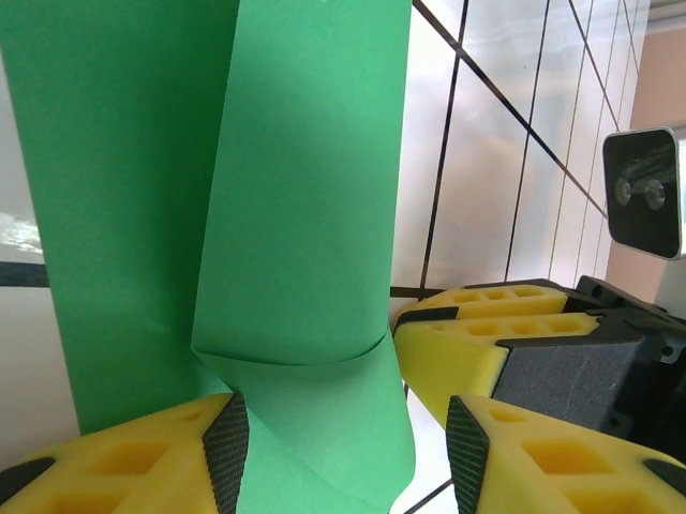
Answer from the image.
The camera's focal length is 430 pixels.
Q1. How far laterally do the gripper fingers have to travel to be aligned with the green paper at pixel x=118, y=82?
1) 4.2 cm left 2) 4.2 cm right
A1. 1

Q2. What's the approach-axis offset to the green paper at pixel x=118, y=82 from the fingertips (cm)?
A2. 1.3 cm

Q3. Up or down in my own frame, to aim at the green paper at pixel x=118, y=82?
1) up 2) down
A3. 1

